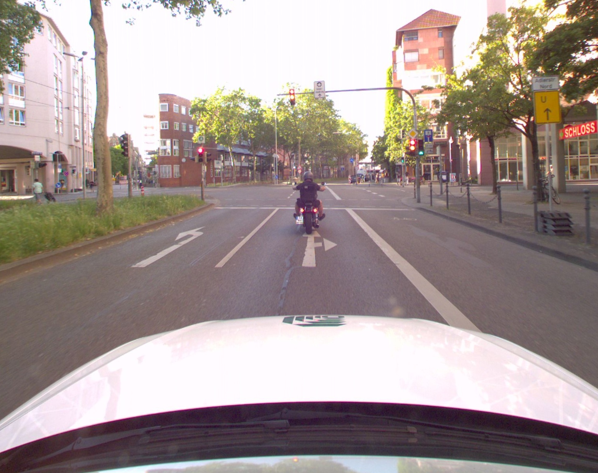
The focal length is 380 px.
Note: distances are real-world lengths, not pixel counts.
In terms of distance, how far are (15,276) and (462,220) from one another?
10616mm

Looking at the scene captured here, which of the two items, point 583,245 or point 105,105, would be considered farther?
point 105,105

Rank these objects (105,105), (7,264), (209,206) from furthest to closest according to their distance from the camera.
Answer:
(209,206) > (105,105) > (7,264)

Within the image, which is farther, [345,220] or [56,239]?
[345,220]

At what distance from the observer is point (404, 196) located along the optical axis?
2195cm

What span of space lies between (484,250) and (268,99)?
6778 centimetres

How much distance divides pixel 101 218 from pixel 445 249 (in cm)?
953

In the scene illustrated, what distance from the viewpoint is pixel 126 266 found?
22.0 ft

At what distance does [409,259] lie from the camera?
6.56 meters

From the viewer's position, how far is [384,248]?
7696 mm

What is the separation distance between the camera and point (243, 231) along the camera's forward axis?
406 inches

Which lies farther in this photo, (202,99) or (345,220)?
(202,99)

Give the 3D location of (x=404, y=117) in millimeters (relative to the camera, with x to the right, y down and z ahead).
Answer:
(13516, -14959, 46194)

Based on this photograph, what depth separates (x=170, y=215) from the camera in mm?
13190

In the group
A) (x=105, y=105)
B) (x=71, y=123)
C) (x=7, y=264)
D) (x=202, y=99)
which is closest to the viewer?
(x=7, y=264)

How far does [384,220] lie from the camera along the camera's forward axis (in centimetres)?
1202

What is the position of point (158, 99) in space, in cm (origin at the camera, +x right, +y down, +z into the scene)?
(-2662, -2557, 6878)

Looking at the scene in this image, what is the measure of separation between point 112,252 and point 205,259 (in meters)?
2.29

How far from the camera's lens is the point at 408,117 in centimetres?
4633

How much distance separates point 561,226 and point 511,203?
7.28 m

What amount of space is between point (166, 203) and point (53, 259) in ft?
24.7

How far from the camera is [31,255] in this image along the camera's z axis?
6994mm

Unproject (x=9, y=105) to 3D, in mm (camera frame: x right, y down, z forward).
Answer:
(-30409, -13589, 38779)
